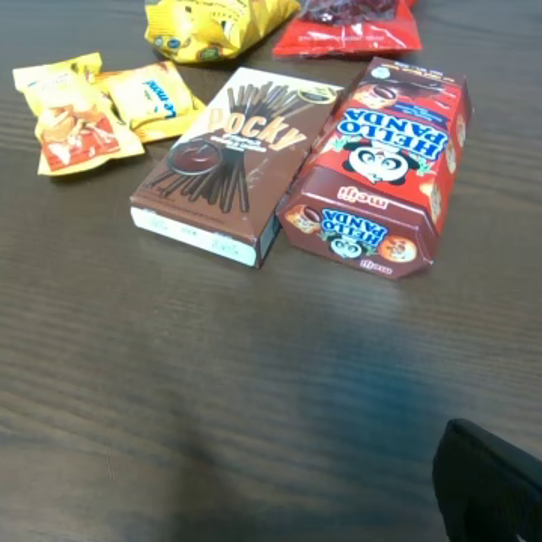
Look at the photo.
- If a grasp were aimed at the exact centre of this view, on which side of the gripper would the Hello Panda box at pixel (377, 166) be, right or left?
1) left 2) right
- 2
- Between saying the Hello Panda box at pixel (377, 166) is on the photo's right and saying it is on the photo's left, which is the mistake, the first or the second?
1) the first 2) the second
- 2
